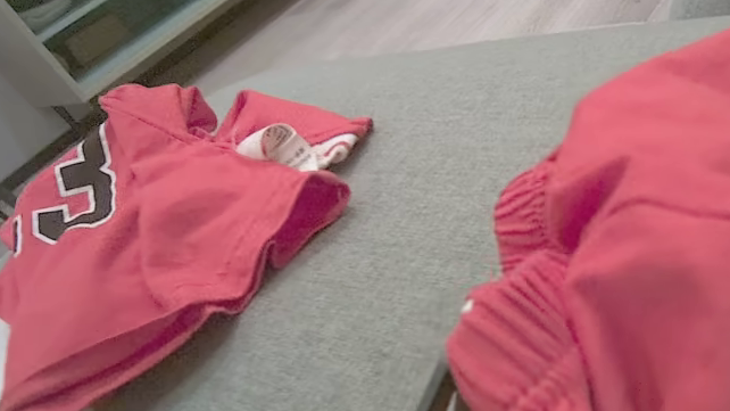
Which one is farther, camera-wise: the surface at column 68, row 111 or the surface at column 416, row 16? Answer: the surface at column 68, row 111
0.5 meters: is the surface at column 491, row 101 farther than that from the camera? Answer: no
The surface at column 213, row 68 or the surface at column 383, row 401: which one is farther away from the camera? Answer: the surface at column 213, row 68
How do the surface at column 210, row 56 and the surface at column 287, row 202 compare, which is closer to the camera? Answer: the surface at column 287, row 202
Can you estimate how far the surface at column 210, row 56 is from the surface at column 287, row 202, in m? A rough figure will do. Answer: 2.2 meters
